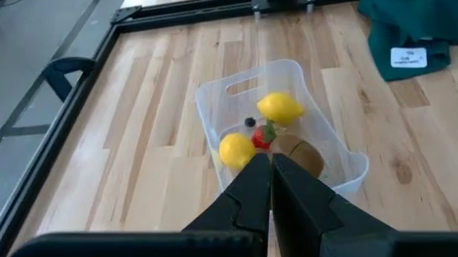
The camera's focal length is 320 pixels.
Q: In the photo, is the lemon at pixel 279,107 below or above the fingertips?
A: Above
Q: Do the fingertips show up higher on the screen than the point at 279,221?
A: Yes
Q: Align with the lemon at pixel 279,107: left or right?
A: Right
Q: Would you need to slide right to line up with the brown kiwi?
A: Yes
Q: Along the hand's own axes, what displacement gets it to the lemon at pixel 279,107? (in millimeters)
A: Right by 31mm, then down by 73mm, then forward by 286mm
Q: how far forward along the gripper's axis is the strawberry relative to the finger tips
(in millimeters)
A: 249mm
